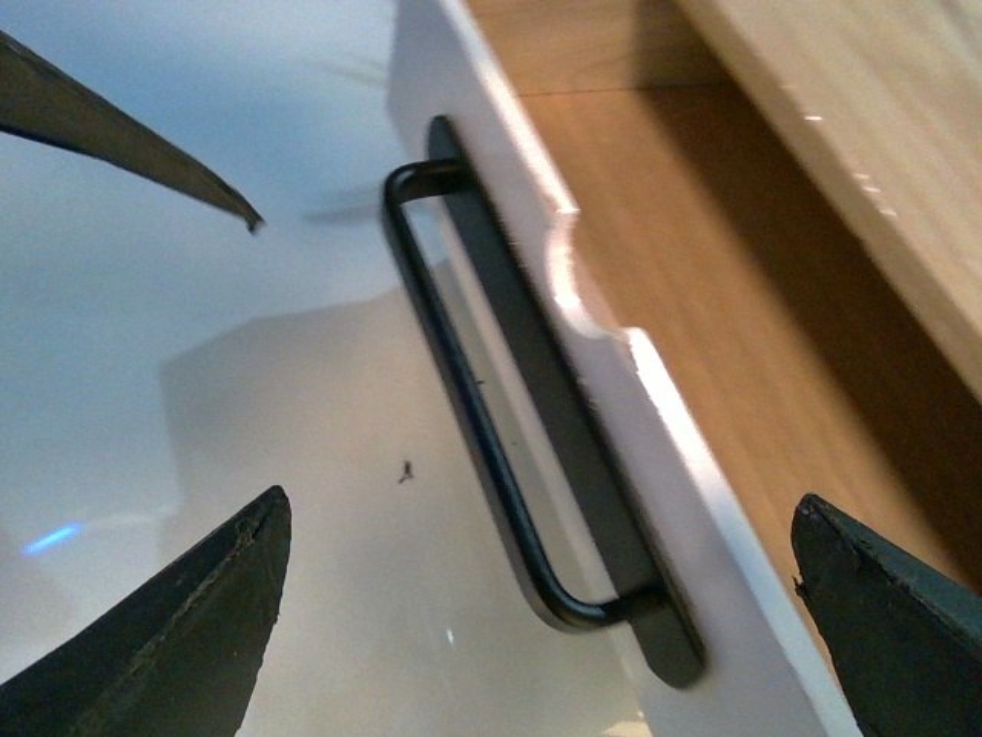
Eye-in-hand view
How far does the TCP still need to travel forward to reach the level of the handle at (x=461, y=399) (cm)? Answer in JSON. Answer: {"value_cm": 6.9}
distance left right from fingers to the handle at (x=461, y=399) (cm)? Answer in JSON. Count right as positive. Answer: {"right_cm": -1.7}
